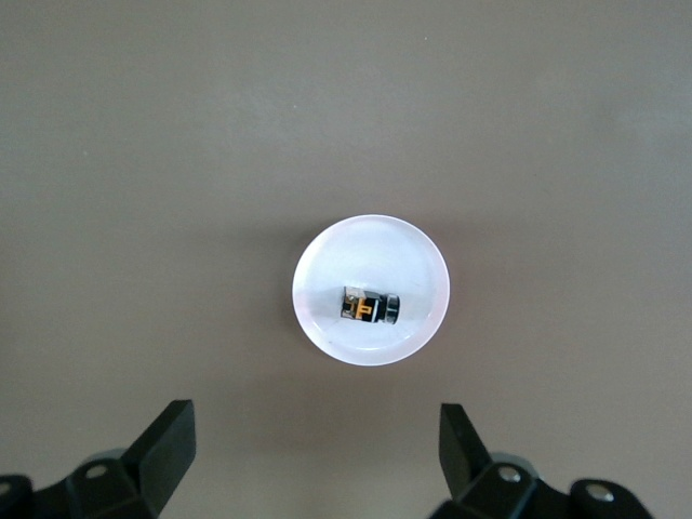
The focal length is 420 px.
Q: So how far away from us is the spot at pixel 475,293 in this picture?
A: 20.3 inches
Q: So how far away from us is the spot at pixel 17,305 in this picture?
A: 19.6 inches
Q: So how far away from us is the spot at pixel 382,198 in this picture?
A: 19.2 inches
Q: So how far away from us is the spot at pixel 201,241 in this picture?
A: 19.3 inches
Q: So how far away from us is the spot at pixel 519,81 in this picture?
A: 18.3 inches
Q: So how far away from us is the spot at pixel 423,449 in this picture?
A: 22.0 inches
